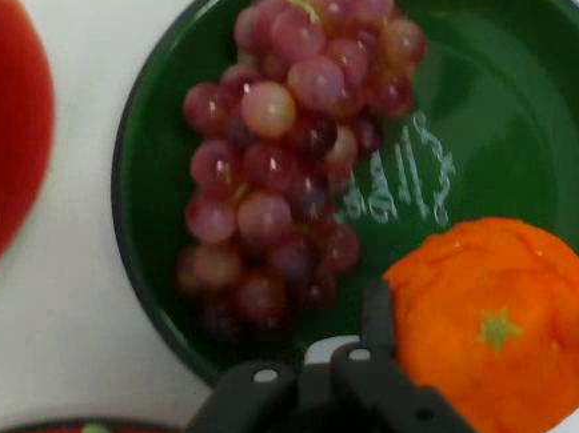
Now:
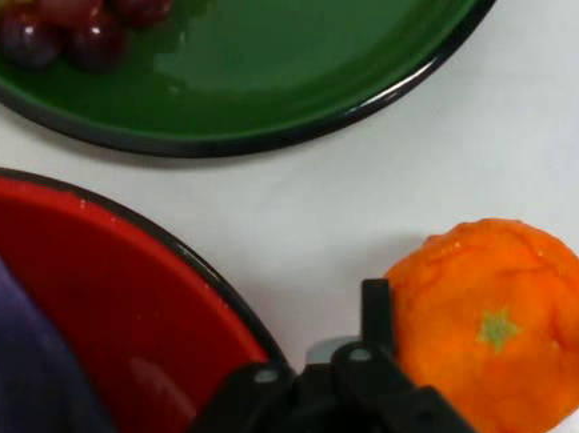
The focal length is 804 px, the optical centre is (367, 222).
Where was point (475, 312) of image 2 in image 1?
moved
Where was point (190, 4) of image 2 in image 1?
[346, 291]
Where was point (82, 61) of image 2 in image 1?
[259, 340]
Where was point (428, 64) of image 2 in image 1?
hidden
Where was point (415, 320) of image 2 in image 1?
moved
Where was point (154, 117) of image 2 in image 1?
hidden
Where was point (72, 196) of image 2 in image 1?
out of view
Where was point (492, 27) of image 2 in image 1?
out of view
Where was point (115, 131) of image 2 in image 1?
hidden
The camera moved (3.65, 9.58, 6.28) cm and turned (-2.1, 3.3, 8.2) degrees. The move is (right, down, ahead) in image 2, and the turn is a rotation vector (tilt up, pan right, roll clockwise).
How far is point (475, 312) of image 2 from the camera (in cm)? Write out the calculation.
In image 1: it moved, so can't triangulate
Depth by eye ≈ 17.9 cm
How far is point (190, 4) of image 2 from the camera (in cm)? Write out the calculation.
In image 1: (346, 291)
Lens distortion: small
Corrected for the turn = (346, 291) rotated by (2.1, -3.3, -8.2) degrees = (308, 267)
Shift in y = 267 − 4 = 263 px
Pixels from centre = 267 − 222 = 45 px
Depth = (focal length × move down − pixels from centre × move ahead) ÷ shift = (804 × 9.58 − 45 × 6.28) ÷ 263 = (7702.32 − 282.6) ÷ 263 = 7419.72 ÷ 263 = 28.2 cm
